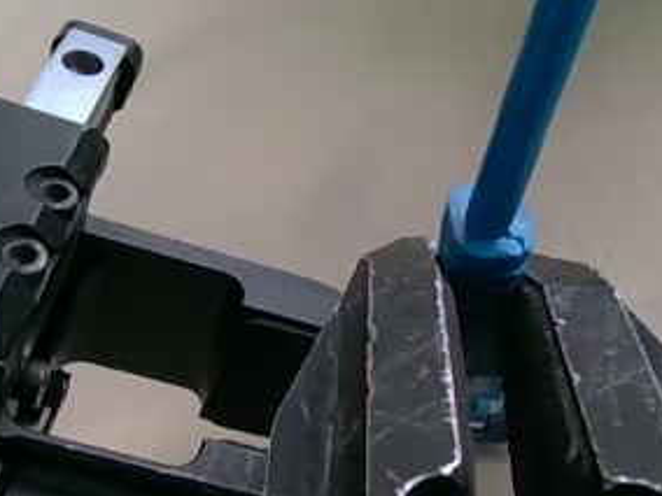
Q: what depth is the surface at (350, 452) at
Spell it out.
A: Seven centimetres.
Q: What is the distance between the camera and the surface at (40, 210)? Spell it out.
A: Ten centimetres.
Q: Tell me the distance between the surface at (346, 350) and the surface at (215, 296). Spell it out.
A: Three centimetres.
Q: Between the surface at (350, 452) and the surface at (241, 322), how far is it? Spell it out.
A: Five centimetres.
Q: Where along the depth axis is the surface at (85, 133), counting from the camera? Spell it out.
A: Eleven centimetres.
